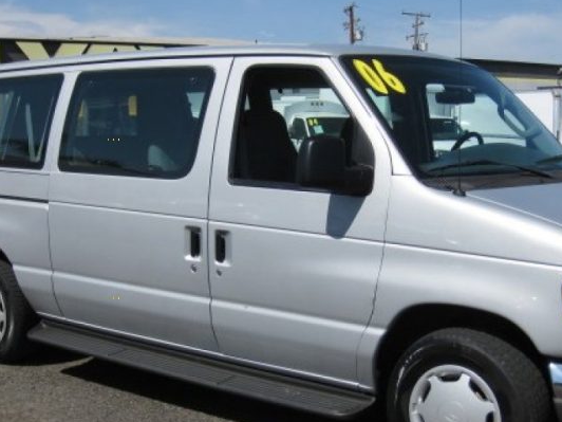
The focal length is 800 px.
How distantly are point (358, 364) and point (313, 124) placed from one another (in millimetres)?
1404

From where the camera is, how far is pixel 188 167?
14.6 ft

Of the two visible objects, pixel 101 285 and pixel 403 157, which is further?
pixel 101 285

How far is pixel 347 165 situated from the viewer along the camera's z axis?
396 cm

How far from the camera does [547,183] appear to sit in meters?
3.97

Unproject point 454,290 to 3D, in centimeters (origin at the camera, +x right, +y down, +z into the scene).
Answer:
(76, 35, 348)

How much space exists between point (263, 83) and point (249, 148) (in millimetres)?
407

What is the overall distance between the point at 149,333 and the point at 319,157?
5.60 ft

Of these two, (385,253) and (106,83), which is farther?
(106,83)

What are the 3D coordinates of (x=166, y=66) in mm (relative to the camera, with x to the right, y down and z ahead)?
(-662, -838, 4740)

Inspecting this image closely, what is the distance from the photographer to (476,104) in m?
4.56

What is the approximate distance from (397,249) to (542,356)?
795 millimetres

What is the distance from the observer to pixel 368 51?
434 centimetres

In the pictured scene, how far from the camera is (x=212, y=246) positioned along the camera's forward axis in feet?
14.1

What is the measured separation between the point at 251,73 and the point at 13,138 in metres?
2.08

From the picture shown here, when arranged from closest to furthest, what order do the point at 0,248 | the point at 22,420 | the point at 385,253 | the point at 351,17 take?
the point at 385,253 → the point at 22,420 → the point at 0,248 → the point at 351,17

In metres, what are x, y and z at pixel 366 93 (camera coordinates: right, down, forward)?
(0.42, -0.58, 3.98)

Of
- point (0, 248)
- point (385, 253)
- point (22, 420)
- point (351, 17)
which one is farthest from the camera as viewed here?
point (351, 17)

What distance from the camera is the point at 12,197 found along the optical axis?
546cm

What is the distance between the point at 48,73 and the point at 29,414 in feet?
7.32

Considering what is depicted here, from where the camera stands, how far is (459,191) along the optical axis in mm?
3601

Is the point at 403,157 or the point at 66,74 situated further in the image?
the point at 66,74

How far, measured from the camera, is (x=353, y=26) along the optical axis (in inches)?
2260
